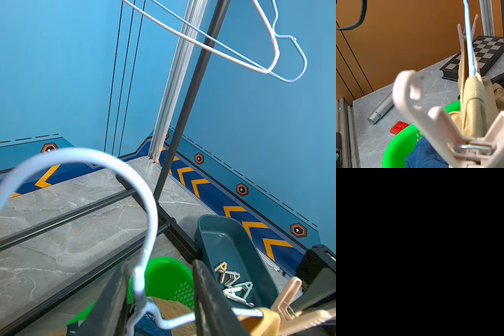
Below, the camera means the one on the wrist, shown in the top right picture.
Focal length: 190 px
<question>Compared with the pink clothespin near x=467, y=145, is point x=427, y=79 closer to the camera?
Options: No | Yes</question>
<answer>No</answer>
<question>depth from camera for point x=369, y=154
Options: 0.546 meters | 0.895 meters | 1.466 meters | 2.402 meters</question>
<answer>0.546 meters</answer>
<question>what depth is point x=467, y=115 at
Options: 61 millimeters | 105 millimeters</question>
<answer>105 millimeters</answer>
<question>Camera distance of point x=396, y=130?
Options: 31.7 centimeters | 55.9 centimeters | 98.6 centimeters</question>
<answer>55.9 centimeters</answer>
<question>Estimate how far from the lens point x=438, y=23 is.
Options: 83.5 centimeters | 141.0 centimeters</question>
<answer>83.5 centimeters</answer>
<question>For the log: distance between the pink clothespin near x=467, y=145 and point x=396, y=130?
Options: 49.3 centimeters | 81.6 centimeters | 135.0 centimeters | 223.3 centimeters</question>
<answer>49.3 centimeters</answer>
